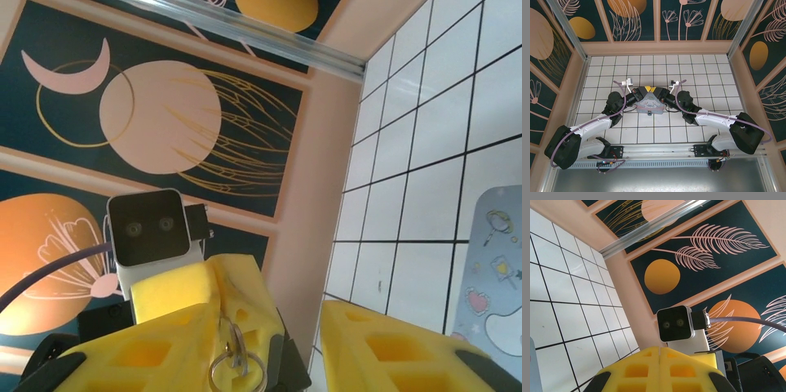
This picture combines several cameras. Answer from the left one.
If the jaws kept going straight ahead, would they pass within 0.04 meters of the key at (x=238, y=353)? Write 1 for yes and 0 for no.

1

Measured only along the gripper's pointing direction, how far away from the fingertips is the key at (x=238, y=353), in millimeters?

Estimated 5 millimeters.

